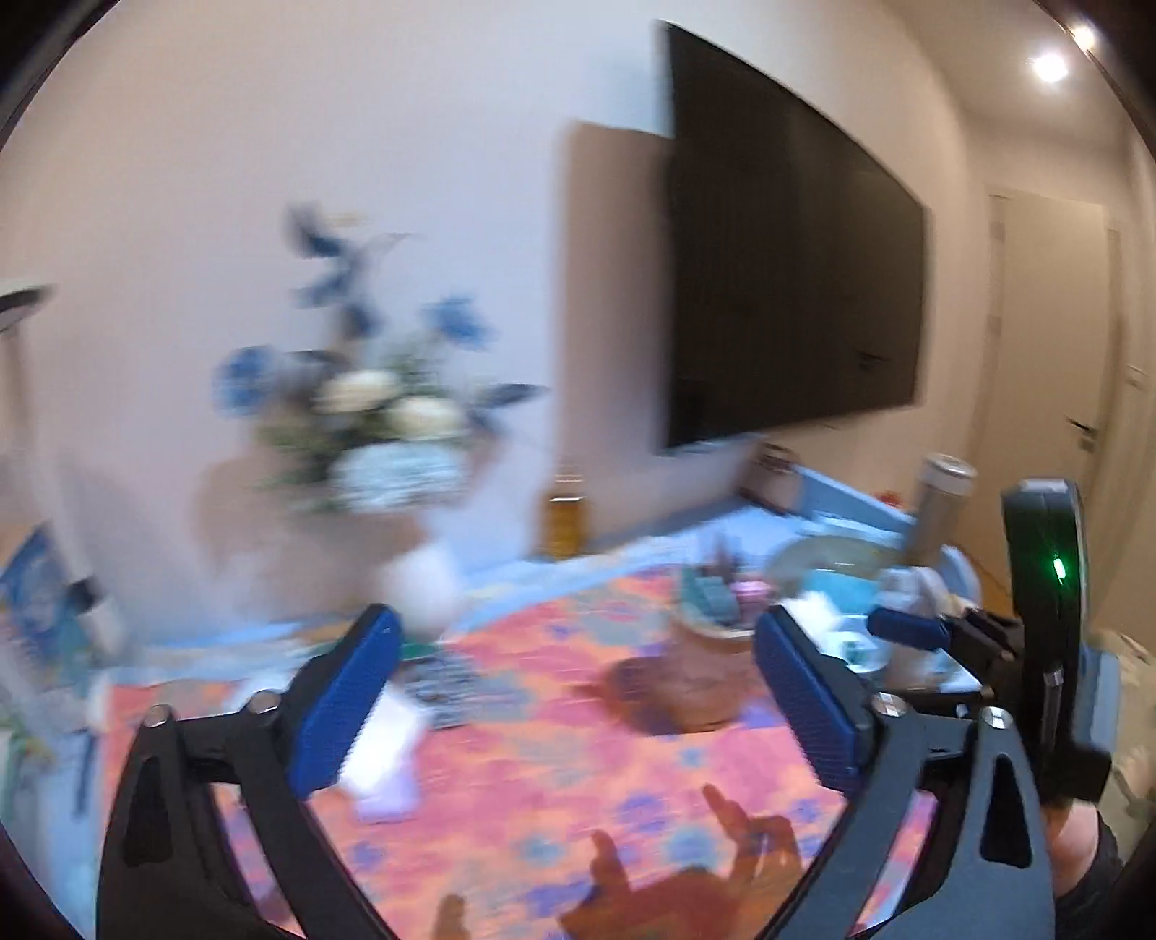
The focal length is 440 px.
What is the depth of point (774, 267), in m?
0.505
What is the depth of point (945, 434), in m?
1.485
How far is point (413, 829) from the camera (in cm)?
24.3
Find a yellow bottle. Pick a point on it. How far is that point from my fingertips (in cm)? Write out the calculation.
Where the fingertips would meet: pixel (572, 598), depth ≈ 13.1 cm
Yellow bottle: pixel (563, 507), depth ≈ 56.8 cm
Forward = object depth − fingertip depth = 56.8 − 13.1 = 43.7 cm
Right of the fingertips ≈ -1.1 cm
Down from the fingertips ≈ -0.4 cm
Straight-line distance = √(forward² + right² + down²) = √(43.7² + (-1.1)² + (-0.4)²) = 43.7 cm
